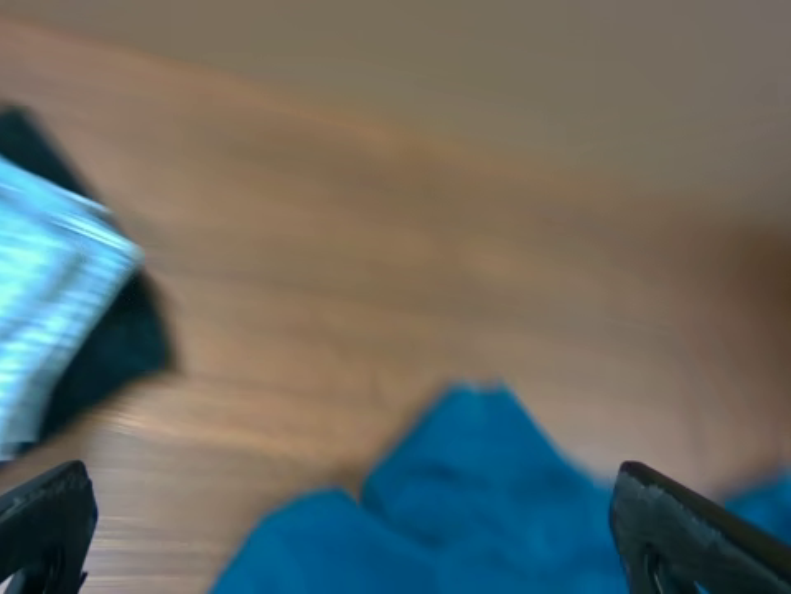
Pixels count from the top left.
Q1. In the camera image, which side of the gripper is the blue fabric @ (478, 518) on: left or right?
[1] left [2] right
A1. [2] right

Q2. Assuming the fingertips can cover 70 centimetres in a straight line, is the black garment @ (127, 352) too far for them to reach?
[1] Yes [2] No
A2. [2] No

Q3. With the blue fabric @ (478, 518) as the reference, is the black garment @ (127, 352) down or up on screen?
[1] up [2] down
A3. [1] up

